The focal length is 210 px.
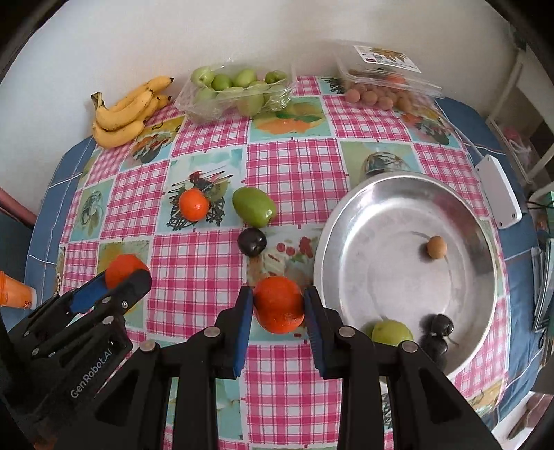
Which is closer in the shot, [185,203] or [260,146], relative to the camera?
[185,203]

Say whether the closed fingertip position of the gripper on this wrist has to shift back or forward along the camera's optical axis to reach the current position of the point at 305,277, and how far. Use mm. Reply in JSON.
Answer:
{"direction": "forward", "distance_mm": 84}

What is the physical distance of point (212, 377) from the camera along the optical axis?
0.198ft

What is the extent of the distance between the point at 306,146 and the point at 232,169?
0.104 meters

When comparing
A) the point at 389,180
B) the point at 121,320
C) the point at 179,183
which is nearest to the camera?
the point at 121,320

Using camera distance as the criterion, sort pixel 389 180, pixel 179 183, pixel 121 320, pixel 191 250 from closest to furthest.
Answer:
pixel 121 320
pixel 389 180
pixel 191 250
pixel 179 183

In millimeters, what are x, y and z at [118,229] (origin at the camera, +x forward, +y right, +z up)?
(260, -239, 13)

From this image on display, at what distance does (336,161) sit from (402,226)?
0.382 ft

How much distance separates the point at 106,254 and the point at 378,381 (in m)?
0.351

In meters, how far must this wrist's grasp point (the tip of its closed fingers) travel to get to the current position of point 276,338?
0.091

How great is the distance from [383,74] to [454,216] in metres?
0.223

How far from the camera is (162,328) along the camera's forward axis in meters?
0.206

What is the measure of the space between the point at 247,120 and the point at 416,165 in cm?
26.5

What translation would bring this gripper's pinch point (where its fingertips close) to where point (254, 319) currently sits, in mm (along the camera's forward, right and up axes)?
(74, -23, -46)

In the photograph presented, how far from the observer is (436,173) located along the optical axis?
9.22 inches

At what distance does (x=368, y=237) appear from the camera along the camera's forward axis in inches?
8.54

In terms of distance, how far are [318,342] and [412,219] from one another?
21.0 centimetres

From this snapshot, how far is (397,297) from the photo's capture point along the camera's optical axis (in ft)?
0.635

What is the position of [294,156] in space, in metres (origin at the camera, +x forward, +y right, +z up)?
(0.262, 0.025, 0.107)

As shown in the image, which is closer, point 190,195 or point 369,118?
point 190,195

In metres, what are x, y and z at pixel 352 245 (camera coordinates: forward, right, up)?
(0.215, 0.081, -0.008)

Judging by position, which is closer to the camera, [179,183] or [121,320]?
[121,320]

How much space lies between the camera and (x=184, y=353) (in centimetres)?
6.6

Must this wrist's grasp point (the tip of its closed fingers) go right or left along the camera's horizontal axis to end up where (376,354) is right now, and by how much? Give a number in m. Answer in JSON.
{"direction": "right", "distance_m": 0.036}

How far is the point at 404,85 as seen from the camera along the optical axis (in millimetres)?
213

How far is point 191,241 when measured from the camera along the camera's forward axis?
239mm

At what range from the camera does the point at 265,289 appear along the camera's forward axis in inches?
4.93
